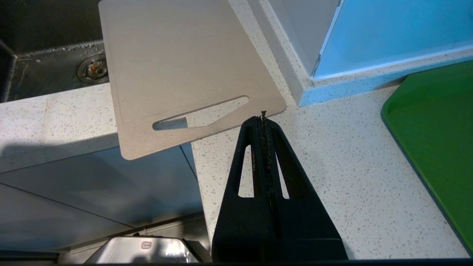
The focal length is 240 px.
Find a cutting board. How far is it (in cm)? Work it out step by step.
Location: (184, 63)
Edge pixels: (110, 80), (259, 57)
Apparent size = √((259 - 110)² + (80 - 57)²) = 151 px
Physical size ≈ 25.4 cm
Depth = focal length · physical size / apparent size = 240 · 25.4 / 151 = 40.4 cm
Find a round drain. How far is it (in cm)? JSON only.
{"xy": [92, 72], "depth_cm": 69.7}
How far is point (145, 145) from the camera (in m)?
0.335
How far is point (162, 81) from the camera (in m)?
0.387
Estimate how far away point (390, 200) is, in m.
0.301
